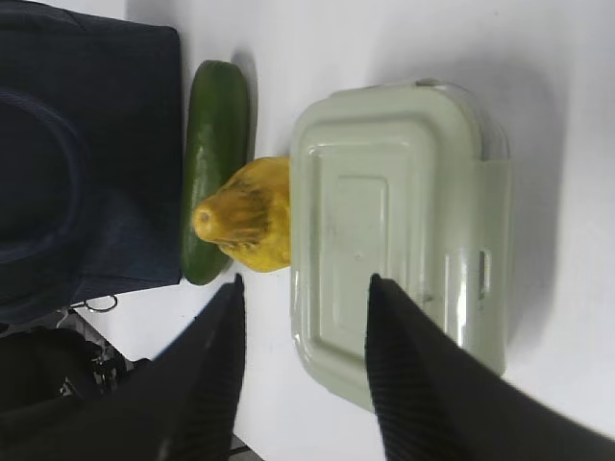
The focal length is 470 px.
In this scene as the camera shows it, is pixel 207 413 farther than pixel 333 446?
No

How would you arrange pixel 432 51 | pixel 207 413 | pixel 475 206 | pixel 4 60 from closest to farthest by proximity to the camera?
pixel 207 413, pixel 475 206, pixel 432 51, pixel 4 60

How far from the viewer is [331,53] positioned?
29.4 centimetres

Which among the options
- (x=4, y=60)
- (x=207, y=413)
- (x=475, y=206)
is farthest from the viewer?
(x=4, y=60)

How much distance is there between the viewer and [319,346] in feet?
0.761

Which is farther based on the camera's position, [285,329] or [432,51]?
[285,329]

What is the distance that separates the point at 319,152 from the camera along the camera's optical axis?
22.2cm

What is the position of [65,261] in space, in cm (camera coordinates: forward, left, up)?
(35.2, 18.1, -3.6)

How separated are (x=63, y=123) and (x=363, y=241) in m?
0.243

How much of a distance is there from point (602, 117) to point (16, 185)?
1.106 ft

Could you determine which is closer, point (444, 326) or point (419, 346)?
point (419, 346)

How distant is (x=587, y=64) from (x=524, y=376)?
14.0 centimetres

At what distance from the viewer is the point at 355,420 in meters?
0.303

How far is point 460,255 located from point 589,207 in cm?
6.5

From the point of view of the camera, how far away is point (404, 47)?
0.842 feet

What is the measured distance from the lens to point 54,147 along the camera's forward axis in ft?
1.074

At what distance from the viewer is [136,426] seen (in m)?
0.063

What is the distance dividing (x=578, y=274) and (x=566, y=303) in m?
0.014

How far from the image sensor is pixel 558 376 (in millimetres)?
209

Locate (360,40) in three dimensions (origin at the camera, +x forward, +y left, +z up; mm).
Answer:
(277, -30, 101)

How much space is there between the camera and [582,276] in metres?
0.200

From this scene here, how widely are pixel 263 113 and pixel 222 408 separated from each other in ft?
0.902

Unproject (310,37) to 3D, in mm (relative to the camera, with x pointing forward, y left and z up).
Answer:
(306, -1, 113)
